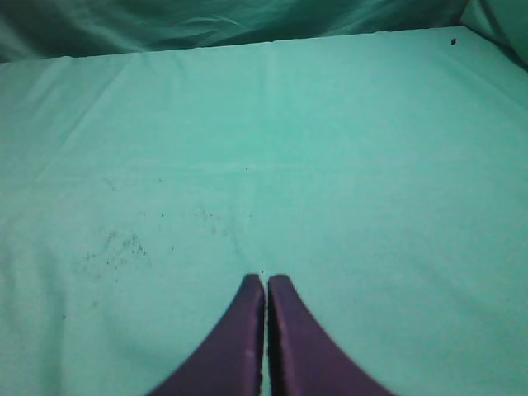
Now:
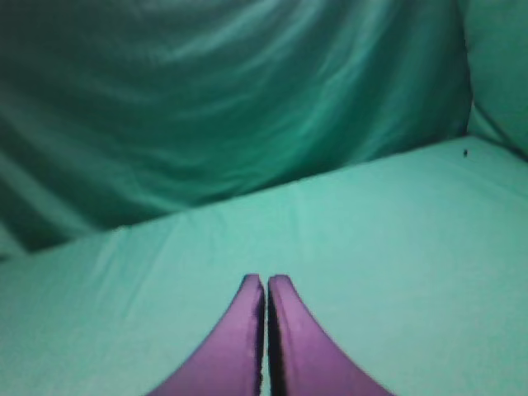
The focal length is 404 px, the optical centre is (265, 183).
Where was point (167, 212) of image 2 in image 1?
[120, 50]
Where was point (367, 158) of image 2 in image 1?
[350, 30]
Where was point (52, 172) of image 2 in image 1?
out of view
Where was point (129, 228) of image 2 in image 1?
[75, 57]
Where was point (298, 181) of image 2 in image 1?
[272, 41]
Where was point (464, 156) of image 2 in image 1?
[452, 45]
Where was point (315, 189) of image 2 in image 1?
[289, 53]
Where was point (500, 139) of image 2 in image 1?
[493, 35]
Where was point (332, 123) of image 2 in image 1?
out of view
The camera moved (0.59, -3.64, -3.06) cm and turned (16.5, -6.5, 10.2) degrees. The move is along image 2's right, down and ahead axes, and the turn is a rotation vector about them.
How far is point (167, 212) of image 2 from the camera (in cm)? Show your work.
Match in image 1: (120, 50)
Lens distortion: small
With the camera's turn undone = (120, 50) rotated by (-16.5, 6.5, -10.2) degrees = (165, 194)
Disparity in y = 194 - 212 = -18 px
Pixels from centre = 194 - 183 = 11 px
Depth = (focal length * move down - pixels from centre * move ahead) / disparity = (404 * (-3.64) - 11 * (-3.06)) / (-18) = (-1470.56 - (-33.66)) / (-18) = -1436.9 / (-18) = 79.8 cm
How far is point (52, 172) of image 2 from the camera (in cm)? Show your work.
Match in image 1: out of view, so can't triangulate
Depth: about 78.1 cm
